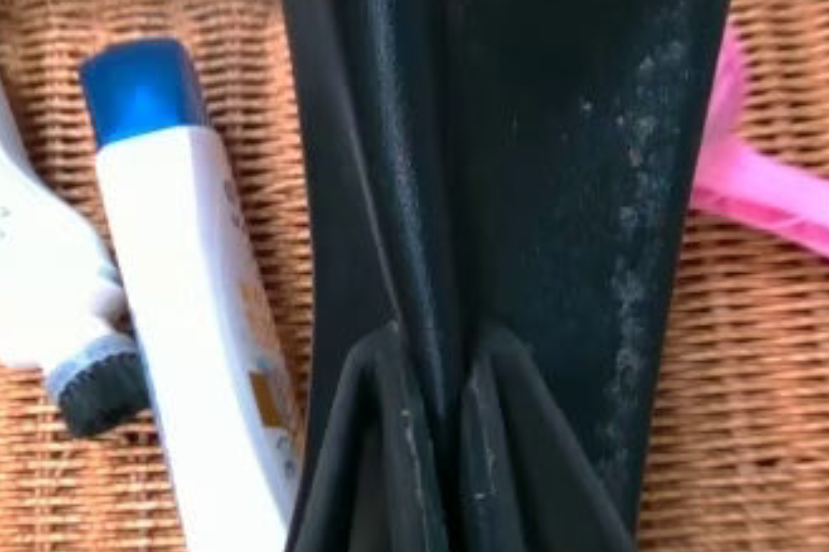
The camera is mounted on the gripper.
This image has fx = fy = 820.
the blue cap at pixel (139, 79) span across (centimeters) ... 2.9
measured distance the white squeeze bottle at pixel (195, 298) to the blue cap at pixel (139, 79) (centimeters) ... 6.0
